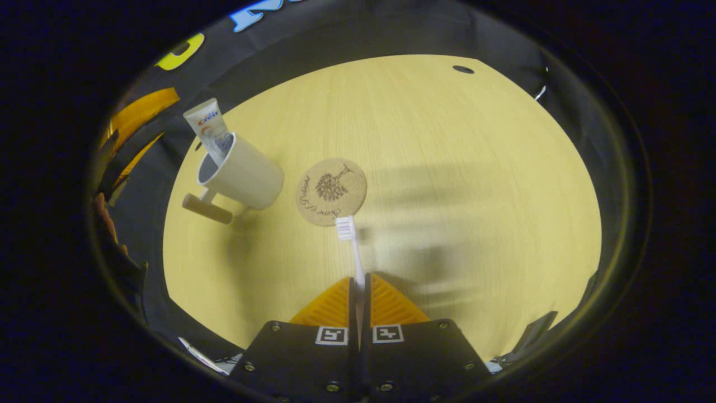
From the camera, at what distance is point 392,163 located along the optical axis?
20.7 cm

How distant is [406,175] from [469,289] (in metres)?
0.156

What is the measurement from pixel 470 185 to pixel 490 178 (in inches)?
1.24

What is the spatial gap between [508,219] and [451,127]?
156mm

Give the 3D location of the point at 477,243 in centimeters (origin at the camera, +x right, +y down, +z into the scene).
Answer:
(12.6, 2.7, 15.4)

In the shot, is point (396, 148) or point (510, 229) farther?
point (396, 148)

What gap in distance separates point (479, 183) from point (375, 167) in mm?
125

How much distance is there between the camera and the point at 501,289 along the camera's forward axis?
5.16 inches

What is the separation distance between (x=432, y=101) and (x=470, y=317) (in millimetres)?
346

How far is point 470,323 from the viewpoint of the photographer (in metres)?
0.132

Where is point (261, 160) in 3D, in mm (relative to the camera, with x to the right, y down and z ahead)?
(-110, -79, 192)

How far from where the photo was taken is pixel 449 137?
0.645 feet

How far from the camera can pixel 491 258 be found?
0.474ft

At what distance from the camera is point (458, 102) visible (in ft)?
0.677

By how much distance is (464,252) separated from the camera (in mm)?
156

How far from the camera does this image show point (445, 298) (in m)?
0.149

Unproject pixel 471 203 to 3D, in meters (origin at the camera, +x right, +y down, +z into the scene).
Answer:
(0.125, -0.019, 0.166)

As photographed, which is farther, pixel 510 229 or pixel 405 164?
pixel 405 164

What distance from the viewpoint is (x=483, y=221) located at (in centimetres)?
15.7

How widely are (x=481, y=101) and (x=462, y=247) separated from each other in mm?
284
